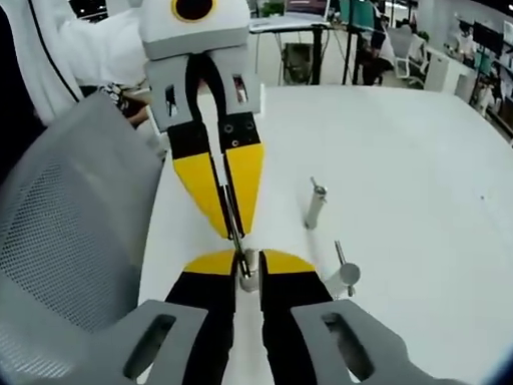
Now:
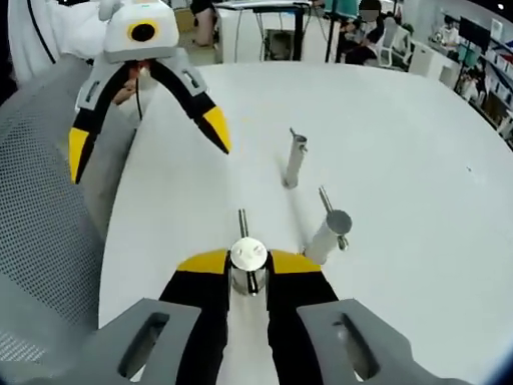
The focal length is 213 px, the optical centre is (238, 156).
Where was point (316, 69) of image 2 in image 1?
[333, 95]
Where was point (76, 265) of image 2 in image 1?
[110, 294]
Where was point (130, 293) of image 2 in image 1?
hidden
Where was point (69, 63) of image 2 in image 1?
[93, 100]
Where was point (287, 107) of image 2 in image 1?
[307, 141]
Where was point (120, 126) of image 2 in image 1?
[147, 161]
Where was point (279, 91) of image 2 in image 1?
[299, 123]
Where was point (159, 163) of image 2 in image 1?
[187, 201]
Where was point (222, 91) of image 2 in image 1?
hidden
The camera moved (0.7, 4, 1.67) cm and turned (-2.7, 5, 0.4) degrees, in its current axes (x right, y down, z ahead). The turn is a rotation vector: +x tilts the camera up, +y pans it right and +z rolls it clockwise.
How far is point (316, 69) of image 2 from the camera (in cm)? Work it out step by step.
In image 1: (333, 95)
Lens distortion: too large to triangulate
Depth ~ 51.0 cm
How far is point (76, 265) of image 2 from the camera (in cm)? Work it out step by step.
In image 1: (110, 294)
Lens distortion: too large to triangulate
Depth ~ 15.5 cm
